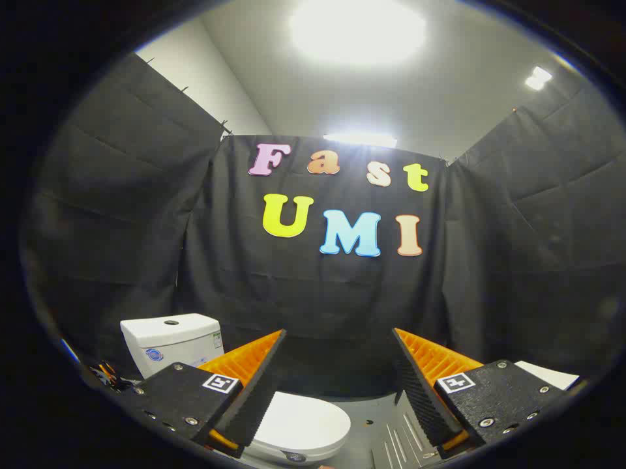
Q: Distance from camera: which is greater, the black cloth booth wall near [327, 293] or the surface at [481, 354]?
A: The black cloth booth wall near [327, 293].
Q: Distance of the surface at [302, 337] from the lens? Round it.
A: 41 inches.
Q: the depth at the surface at [320, 316]? Round it.
A: 42 inches.
Q: I'm trying to figure out if the surface at [277, 230] or the surface at [411, 133] is closer to the camera. Which?
A: The surface at [277, 230].
Q: Given 30 inches, is the surface at [186, 210] nearer the camera than that? Write 1 for yes and 0 for no.
A: 0
Q: Depth of the surface at [289, 254] from the viewer? Round it.
A: 48 inches.
